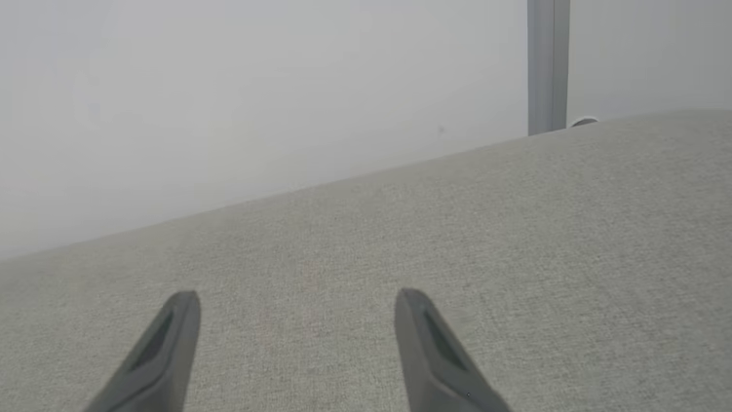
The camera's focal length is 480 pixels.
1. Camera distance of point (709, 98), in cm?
Depth: 65.3cm.
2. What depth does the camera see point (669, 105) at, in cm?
65.3cm, roughly.
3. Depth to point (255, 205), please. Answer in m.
Looks like 0.425m.
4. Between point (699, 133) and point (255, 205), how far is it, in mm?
They're about 356mm apart.
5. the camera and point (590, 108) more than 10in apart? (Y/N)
Y
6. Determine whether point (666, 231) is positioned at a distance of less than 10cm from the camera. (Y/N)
N
